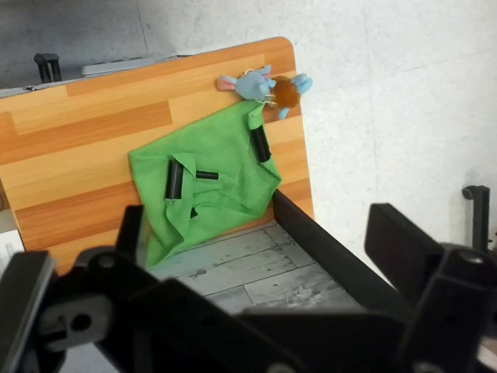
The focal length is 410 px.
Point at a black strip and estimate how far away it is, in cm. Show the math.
Pixel: (259, 141)
Opposite edges: (256, 129), (265, 160)
Span in pixels = √((265 - 256)² + (160 - 129)²) = 32 px
True span ≈ 4.4 cm
Distance from the camera = focal length · true span / span in pixels = 410 · 4.4 / 32 = 56.4 cm
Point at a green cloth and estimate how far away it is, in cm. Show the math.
Pixel: (210, 146)
Opposite edges: (178, 129), (225, 231)
Span in pixels = √((225 - 178)² + (231 - 129)²) = 112 px
True span ≈ 16.0 cm
Distance from the camera = focal length · true span / span in pixels = 410 · 16.0 / 112 = 58.6 cm
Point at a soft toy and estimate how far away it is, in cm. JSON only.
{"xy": [279, 91], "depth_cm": 51.3}
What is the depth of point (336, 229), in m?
1.290
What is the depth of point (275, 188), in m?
0.568
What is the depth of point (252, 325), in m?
0.085
